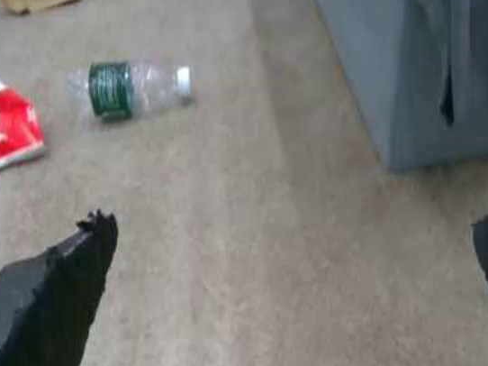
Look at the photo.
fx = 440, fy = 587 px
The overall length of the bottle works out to 17 cm.
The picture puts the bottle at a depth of 65 cm.
